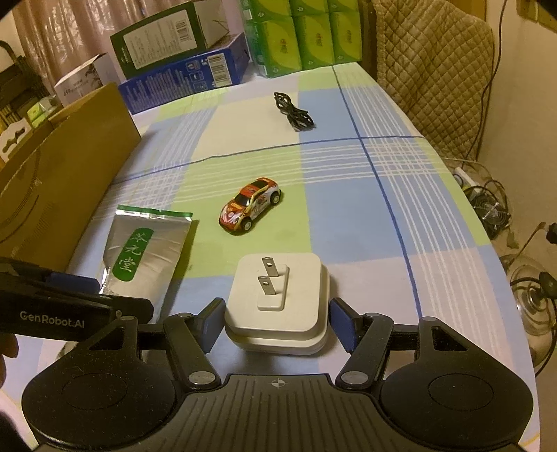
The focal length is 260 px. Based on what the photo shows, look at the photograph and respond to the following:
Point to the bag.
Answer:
[143,254]

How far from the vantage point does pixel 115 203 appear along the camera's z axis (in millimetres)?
306

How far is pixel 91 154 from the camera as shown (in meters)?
0.28

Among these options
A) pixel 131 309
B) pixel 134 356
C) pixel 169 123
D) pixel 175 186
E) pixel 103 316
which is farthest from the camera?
pixel 169 123

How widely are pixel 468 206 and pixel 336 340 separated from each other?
186mm

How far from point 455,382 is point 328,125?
1.102ft

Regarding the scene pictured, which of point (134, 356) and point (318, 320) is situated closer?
point (134, 356)

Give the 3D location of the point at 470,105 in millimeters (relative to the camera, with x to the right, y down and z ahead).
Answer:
(584, -410, 548)

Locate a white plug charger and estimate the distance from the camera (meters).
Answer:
[279,289], 0.135 meters

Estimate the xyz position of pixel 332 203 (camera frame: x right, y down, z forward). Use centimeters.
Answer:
(5.1, -3.4, 23.7)

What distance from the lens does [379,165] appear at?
0.26 metres

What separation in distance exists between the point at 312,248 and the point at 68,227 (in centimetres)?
29.6

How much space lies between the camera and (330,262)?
0.657ft

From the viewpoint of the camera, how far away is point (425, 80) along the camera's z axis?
0.53 metres

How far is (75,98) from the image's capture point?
435 mm

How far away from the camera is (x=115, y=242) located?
0.636 feet

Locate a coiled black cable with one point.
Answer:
(294, 111)

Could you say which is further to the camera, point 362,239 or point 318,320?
point 362,239

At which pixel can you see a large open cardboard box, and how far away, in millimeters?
(63, 181), 238 millimeters

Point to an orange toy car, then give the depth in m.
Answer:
[251,205], 0.228 m

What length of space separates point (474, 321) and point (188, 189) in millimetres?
310

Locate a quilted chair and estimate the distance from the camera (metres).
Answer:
(435, 70), 0.502 metres

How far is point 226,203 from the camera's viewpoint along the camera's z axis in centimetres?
23.7
